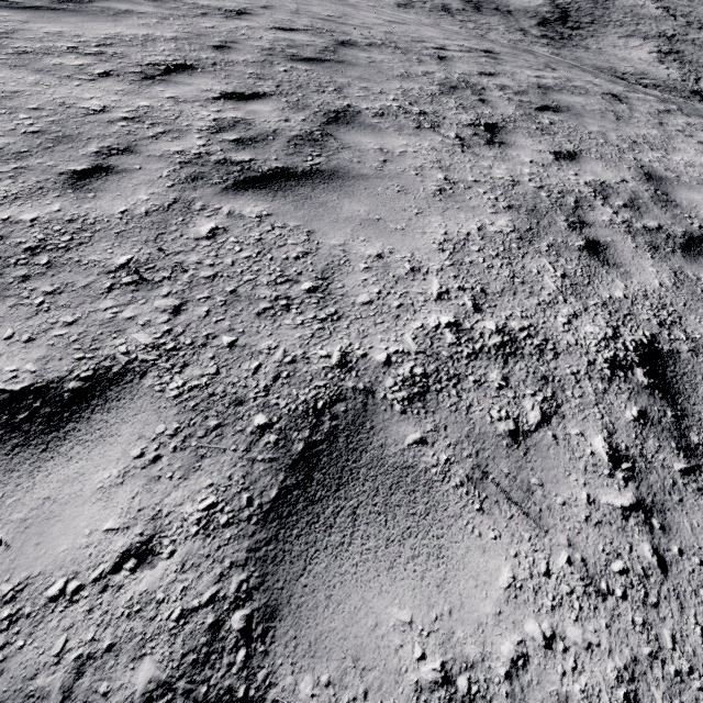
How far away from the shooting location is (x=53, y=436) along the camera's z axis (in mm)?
1410

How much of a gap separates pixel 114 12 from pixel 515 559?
882 cm

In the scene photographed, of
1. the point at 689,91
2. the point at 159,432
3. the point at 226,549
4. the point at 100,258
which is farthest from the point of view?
the point at 689,91

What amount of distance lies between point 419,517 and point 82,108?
4414 mm

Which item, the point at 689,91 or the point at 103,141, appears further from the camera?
the point at 689,91

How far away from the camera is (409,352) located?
6.53 ft

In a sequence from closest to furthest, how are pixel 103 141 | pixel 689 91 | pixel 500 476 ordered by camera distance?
pixel 500 476 < pixel 103 141 < pixel 689 91

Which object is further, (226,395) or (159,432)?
(226,395)

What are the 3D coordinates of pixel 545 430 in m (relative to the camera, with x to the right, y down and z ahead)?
(0.99, 0.40, 1.79)

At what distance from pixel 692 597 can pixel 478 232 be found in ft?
8.34

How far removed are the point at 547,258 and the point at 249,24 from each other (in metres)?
7.21

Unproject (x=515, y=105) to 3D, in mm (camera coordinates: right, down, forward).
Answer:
(2741, -4098, 5867)

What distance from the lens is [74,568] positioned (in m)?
1.16

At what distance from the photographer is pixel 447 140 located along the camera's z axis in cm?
424

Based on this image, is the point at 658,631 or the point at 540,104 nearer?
the point at 658,631

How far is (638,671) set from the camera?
1.21 meters

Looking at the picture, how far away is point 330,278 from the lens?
2.29m

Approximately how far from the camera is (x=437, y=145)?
4.07 meters

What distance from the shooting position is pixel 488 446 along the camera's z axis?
1681mm

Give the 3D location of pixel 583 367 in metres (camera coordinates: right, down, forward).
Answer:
(1.40, 0.10, 2.12)

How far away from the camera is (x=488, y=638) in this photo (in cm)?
121

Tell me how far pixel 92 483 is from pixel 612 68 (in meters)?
69.5

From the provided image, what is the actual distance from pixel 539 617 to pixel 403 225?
2.54 m
